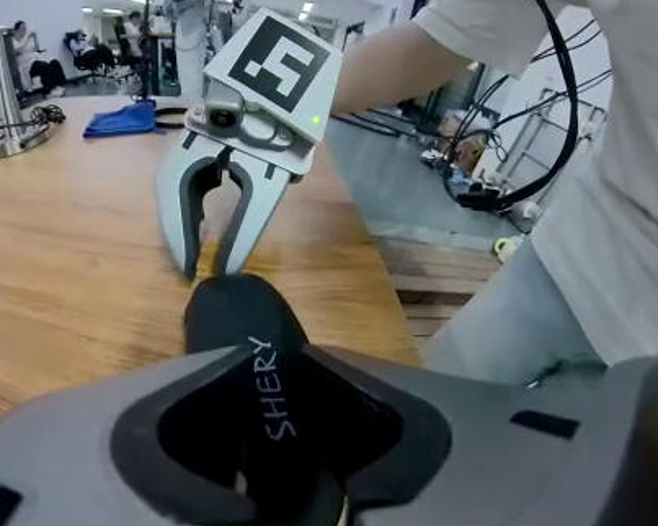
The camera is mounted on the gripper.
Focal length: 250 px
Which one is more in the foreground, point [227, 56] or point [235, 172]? Looks like point [227, 56].
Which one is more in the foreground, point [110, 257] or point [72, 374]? Looks like point [72, 374].
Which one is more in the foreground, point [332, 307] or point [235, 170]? Looks like point [235, 170].
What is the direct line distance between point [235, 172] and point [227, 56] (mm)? Close to 83 mm.
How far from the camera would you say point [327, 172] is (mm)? Somewhere near 414 mm.
